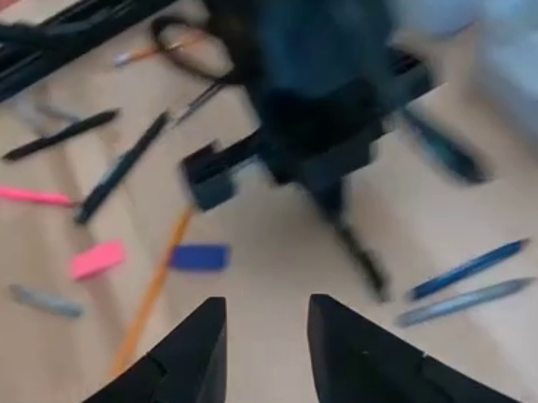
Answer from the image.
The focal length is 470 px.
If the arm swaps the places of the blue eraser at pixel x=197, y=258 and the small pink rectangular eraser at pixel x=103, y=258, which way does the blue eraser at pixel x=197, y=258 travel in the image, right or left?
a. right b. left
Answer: b
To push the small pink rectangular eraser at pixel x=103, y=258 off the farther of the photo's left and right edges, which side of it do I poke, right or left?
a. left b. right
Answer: a
